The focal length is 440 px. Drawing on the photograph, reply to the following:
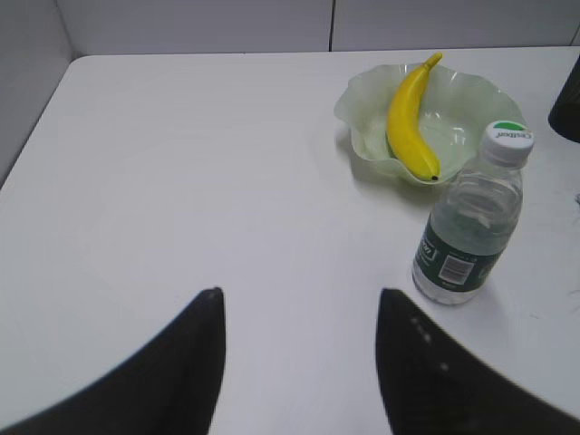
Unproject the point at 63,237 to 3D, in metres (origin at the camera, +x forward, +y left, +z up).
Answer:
(0.450, 0.226, -0.037)

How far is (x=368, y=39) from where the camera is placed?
0.700 metres

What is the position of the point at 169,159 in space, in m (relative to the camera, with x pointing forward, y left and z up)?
(0.531, 0.144, 0.049)

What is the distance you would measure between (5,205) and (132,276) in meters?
0.181

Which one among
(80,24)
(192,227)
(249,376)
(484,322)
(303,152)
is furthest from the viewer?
(80,24)

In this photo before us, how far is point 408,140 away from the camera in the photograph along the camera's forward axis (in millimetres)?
495

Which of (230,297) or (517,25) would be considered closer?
(230,297)

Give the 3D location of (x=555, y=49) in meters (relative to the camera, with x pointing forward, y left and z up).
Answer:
(0.718, -0.423, 0.242)

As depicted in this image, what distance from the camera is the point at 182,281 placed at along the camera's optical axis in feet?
1.362

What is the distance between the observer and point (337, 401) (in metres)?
0.342

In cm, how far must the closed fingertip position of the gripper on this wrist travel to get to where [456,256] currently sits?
26.3

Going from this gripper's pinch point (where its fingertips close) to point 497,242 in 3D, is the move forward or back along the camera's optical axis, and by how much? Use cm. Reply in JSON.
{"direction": "forward", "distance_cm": 21.2}

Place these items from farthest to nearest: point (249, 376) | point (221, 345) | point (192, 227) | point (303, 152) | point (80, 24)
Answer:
point (80, 24)
point (303, 152)
point (192, 227)
point (249, 376)
point (221, 345)

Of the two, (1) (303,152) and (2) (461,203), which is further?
(1) (303,152)

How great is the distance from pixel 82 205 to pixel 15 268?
89mm

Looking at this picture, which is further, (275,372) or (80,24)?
(80,24)

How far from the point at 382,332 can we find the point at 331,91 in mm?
556

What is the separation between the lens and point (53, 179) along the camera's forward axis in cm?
50.8

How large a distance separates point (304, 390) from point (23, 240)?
0.313 m

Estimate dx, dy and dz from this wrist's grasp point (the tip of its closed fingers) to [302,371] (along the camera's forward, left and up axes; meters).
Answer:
(0.238, -0.007, -0.101)

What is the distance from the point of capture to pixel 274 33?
0.685 m

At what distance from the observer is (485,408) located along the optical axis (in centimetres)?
6.8

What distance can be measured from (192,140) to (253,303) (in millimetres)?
248

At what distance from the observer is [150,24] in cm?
66.9

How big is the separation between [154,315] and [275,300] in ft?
0.350

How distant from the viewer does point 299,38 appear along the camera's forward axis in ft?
2.277

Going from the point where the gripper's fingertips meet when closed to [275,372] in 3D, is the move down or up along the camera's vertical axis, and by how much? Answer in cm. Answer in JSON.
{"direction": "down", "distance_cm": 10.2}
